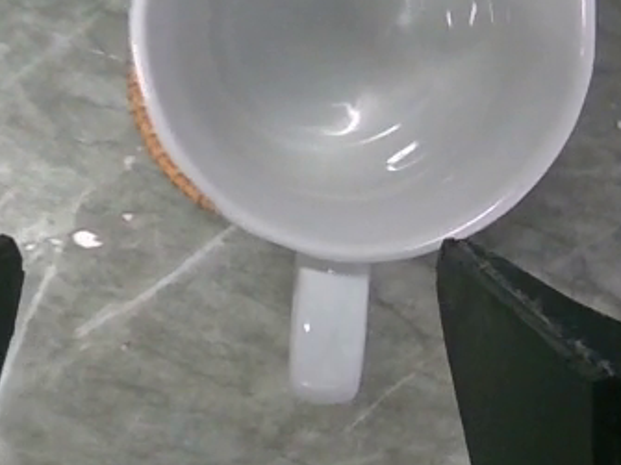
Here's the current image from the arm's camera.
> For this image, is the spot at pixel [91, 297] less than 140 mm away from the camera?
Nope.
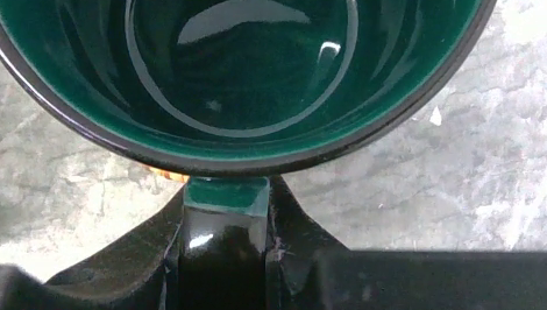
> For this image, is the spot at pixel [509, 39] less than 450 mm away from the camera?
Yep.
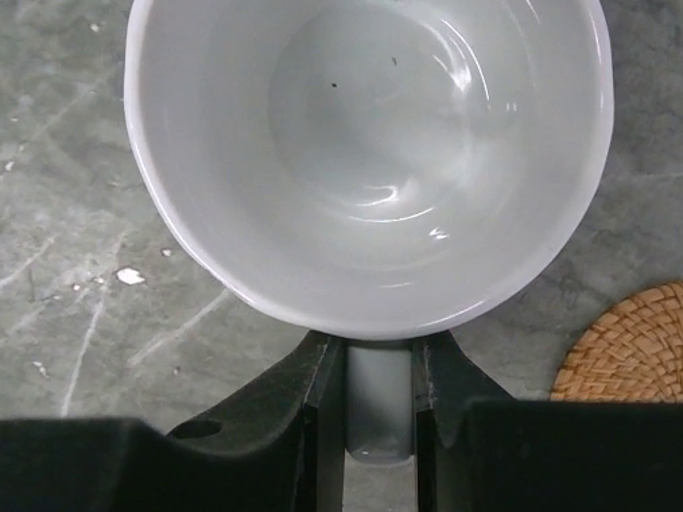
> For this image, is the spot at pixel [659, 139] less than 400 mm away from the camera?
Yep.
